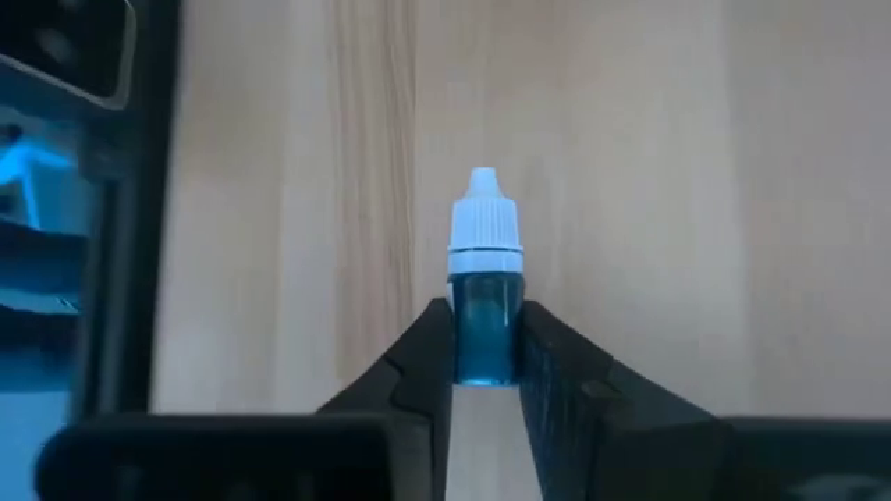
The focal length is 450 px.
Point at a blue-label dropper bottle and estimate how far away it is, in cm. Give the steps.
Position in the image: (487, 284)
Endpoints: (450, 276), (522, 276)
Size in the image = 522 − 450 = 72 px
Physical size ≈ 1.6 cm
Distance = focal length × physical size / size in the image = 450 × 1.6 / 72 = 10.0 cm
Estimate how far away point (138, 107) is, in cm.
16.1
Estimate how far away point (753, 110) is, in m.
0.126
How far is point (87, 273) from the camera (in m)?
0.162
